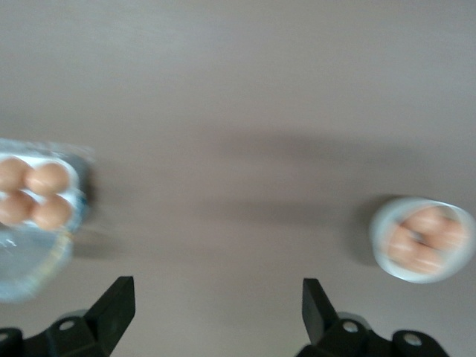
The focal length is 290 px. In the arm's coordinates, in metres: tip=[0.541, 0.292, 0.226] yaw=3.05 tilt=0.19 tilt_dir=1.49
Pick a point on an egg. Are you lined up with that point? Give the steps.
Egg: at (48, 178)
Going straight down, the gripper lands at: (229, 171)
Offset right in the image ≈ -0.214 m
Offset up in the image ≈ 0.006 m (measured parallel to the ground, though from here the point appears below the landing spot)
Image right, in the arm's axes = (cos(yaw), sin(yaw)) = (cos(3.05), sin(3.05)) = (-0.996, 0.091)
Image up, in the arm's axes = (-sin(yaw), cos(yaw)) = (-0.091, -0.996)
Move = offset right · image right + offset up · image up = -0.214 · (-0.996, 0.091) + 0.006 · (-0.091, -0.996) = (0.213, -0.025) m
Target = tip + move = (0.541, 0.292) + (0.213, -0.025) = (0.754, 0.267) m
Distance to move = √(0.213² + (-0.025)²) = 0.214 m
Lined up (within 0.02 m)? 0.214 ≥ 0.02, so no
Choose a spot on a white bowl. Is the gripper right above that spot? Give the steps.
White bowl: at (394, 212)
Going straight down, the gripper lands at: (229, 171)
Offset right in the image ≈ 0.213 m
Offset up in the image ≈ -0.049 m
Image right, in the arm's axes = (cos(yaw), sin(yaw)) = (cos(3.05), sin(3.05)) = (-0.996, 0.091)
Image up, in the arm's axes = (-sin(yaw), cos(yaw)) = (-0.091, -0.996)
Move = offset right · image right + offset up · image up = 0.213 · (-0.996, 0.091) + (-0.049) · (-0.091, -0.996) = (-0.208, 0.068) m
Target = tip + move = (0.541, 0.292) + (-0.208, 0.068) = (0.333, 0.360) m
Distance to move = √((-0.208)² + 0.068²) = 0.219 m
Lined up (within 0.02 m)? 0.219 ≥ 0.02, so no
